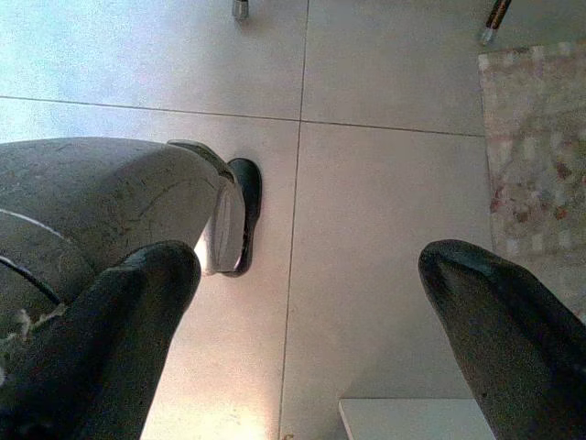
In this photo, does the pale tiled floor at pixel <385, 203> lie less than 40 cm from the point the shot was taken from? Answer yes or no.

No.

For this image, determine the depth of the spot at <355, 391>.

Around 65.0 cm.

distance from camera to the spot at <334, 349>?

Around 64.0 cm.

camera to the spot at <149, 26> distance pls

Around 57.8 cm.

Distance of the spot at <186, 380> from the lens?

Around 62.5 cm.

